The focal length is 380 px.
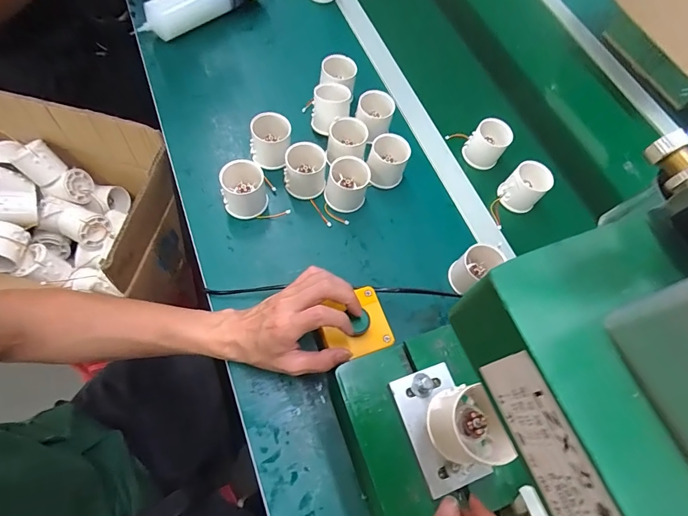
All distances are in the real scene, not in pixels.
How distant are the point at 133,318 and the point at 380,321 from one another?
25.0 cm

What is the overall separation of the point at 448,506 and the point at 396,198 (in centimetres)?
35.6

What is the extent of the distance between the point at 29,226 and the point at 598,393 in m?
0.69

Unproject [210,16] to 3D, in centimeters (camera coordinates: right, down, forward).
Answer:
(-20.7, -37.4, 58.9)

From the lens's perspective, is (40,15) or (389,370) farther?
(40,15)

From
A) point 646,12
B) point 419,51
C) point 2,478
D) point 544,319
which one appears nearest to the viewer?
point 544,319

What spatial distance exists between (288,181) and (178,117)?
0.52 m

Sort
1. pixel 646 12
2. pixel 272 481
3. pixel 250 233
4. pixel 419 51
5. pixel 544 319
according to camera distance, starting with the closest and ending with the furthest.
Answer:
pixel 544 319 < pixel 272 481 < pixel 250 233 < pixel 646 12 < pixel 419 51

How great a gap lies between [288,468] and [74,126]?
21.33 inches

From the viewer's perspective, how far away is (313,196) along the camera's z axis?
0.51 metres

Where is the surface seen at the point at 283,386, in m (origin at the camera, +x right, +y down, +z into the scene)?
(-0.066, 0.139, 0.410)

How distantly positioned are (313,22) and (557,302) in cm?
73.4

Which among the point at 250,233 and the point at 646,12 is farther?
the point at 646,12

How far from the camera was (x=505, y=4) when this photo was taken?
1062 millimetres

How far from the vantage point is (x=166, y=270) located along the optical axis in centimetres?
60.9

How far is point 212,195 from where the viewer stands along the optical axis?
49.1 cm

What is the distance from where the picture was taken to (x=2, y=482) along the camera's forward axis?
0.879 ft

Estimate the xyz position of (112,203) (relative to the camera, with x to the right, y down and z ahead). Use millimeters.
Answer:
(-393, -93, 645)

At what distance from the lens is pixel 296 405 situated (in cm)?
40.2

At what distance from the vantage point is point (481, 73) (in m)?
1.21

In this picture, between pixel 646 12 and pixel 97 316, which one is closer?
pixel 97 316

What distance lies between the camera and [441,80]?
1186 mm

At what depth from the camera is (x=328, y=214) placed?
1.637 ft
